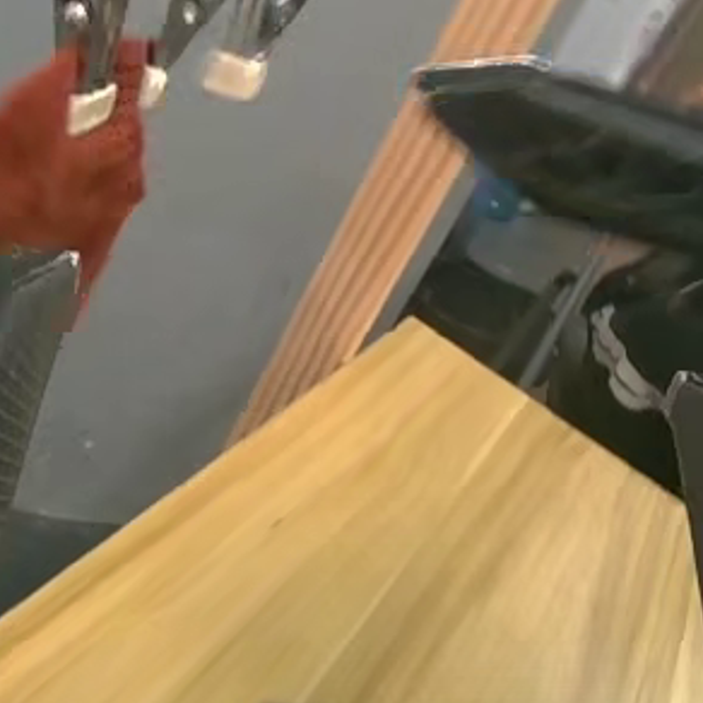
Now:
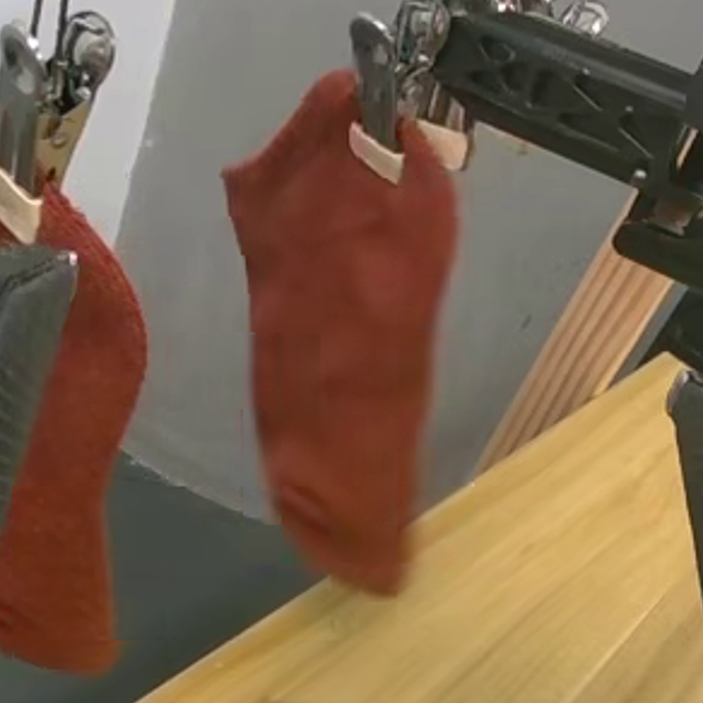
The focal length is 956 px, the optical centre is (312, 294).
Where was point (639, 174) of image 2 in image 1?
moved
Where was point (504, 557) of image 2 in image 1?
[254, 533]
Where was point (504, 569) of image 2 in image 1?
[254, 545]
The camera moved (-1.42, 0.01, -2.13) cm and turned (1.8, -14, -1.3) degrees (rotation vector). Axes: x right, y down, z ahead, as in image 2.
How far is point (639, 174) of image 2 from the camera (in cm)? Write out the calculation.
Same point in image 1: it moved, so can't triangulate
Estimated depth ≈ 19.6 cm
